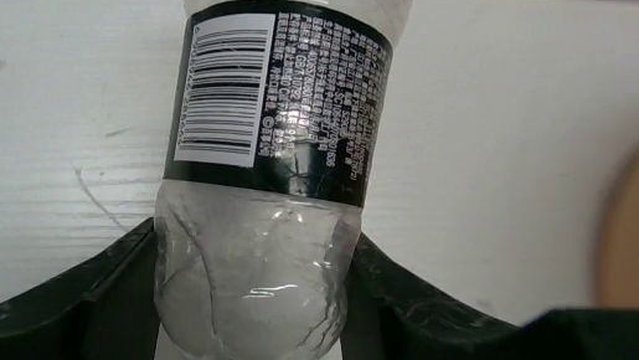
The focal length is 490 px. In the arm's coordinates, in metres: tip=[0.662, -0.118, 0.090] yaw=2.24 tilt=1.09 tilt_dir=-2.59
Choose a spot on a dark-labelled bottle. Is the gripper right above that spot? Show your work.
Dark-labelled bottle: at (283, 92)
Where the gripper would land: (251, 232)
Error right in the picture ≈ -0.001 m
Error up in the picture ≈ 0.026 m
Picture right, in the arm's axes = (cos(yaw), sin(yaw)) = (cos(2.24), sin(2.24)) = (-0.620, 0.784)
Picture up, in the arm's axes = (-sin(yaw), cos(yaw)) = (-0.784, -0.620)
Move = error right × picture right + error up × picture up = -0.001 × (-0.620, 0.784) + 0.026 × (-0.784, -0.620) = (-0.020, -0.017) m
Goal = tip + move = (0.662, -0.118) + (-0.020, -0.017) = (0.642, -0.135) m
Length of the move = √((-0.020)² + (-0.017)²) = 0.026 m
Lined up (within 0.02 m)? 0.026 ≥ 0.02, so no
